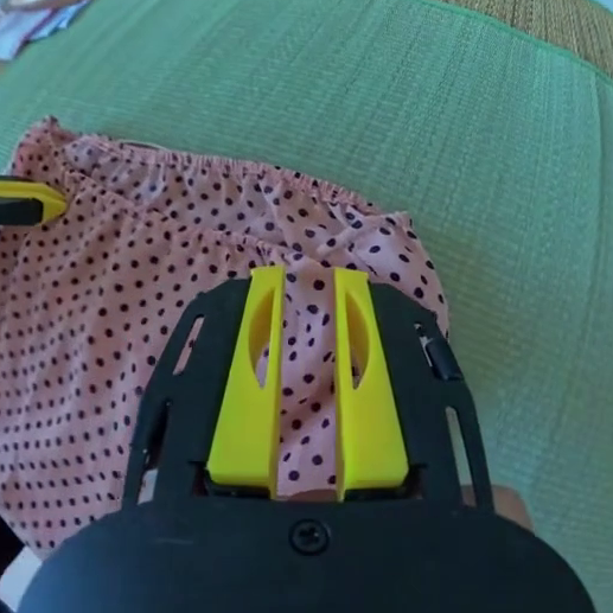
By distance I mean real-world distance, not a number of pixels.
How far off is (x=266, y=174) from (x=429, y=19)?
40.2 cm

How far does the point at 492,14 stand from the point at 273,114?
44.3 cm

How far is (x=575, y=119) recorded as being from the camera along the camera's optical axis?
0.325m

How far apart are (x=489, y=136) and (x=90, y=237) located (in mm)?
489

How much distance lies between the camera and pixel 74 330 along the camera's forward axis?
0.312 m

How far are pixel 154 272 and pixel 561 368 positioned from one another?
0.431 metres

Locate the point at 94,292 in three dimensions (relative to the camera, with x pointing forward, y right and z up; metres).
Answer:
(0.319, -0.230, 0.012)

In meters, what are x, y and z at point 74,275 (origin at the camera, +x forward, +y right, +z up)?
(0.322, -0.262, 0.030)

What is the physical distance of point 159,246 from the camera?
12.76 inches

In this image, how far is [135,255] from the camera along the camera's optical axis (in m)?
0.323

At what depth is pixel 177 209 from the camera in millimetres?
336

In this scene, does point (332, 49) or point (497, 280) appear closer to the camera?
point (497, 280)

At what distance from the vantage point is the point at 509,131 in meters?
0.334

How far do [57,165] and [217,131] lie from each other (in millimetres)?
230

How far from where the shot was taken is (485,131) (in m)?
0.337

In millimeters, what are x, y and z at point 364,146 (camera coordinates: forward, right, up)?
(351, 66, 183)

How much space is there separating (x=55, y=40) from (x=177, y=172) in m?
0.684

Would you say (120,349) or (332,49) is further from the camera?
(332,49)

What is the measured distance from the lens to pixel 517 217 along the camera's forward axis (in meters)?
0.315

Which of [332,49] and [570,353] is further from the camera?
[332,49]

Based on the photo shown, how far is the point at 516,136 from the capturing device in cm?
33.2
